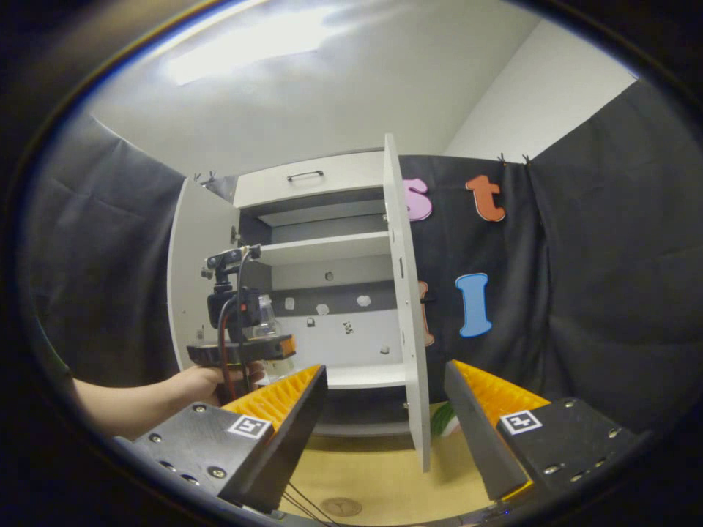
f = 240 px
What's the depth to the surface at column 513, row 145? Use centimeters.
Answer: 120.2 cm
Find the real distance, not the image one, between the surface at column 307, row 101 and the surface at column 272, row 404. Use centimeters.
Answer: 248.6 cm
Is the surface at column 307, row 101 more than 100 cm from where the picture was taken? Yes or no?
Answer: yes
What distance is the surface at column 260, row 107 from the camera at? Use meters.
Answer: 1.663 m
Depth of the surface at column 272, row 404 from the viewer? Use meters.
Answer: 0.094 m
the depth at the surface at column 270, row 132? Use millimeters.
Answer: 2058 mm
